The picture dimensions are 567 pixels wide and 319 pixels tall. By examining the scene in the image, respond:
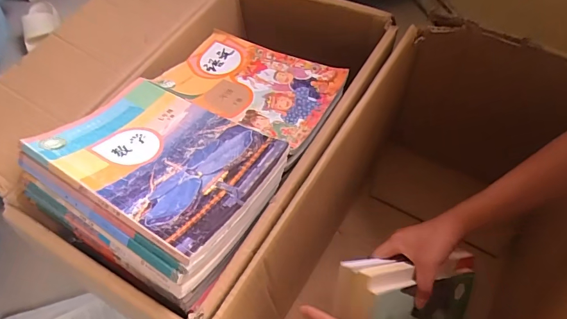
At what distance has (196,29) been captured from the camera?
66.8 cm

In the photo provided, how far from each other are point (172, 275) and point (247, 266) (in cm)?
8.2

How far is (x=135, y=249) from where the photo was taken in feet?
1.306

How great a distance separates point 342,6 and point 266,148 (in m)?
0.311

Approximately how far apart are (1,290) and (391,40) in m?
0.844

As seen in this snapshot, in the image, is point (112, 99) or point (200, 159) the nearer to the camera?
point (200, 159)

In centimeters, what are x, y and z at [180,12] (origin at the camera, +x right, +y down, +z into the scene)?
(-17.5, -25.0, 66.0)

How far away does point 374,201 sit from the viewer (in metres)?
0.773

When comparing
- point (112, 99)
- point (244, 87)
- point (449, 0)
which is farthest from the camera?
point (449, 0)

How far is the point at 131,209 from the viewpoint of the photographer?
1.322 ft

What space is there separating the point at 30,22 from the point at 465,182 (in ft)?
4.136

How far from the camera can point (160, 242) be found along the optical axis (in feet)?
1.246

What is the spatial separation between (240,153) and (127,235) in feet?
0.521

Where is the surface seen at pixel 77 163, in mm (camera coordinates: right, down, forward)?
(-234, 5, 441)

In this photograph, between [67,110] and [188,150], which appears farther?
[67,110]

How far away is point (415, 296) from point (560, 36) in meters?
0.591

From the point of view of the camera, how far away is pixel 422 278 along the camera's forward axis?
464mm

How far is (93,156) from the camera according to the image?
0.456 metres

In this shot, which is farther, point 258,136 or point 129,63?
point 129,63

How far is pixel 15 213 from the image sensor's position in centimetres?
48.1

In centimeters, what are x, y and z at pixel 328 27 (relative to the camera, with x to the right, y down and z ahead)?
(8.1, -23.7, 69.5)

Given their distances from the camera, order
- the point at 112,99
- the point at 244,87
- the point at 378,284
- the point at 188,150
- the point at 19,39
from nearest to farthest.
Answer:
the point at 378,284 → the point at 188,150 → the point at 112,99 → the point at 244,87 → the point at 19,39

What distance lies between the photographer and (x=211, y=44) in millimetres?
675
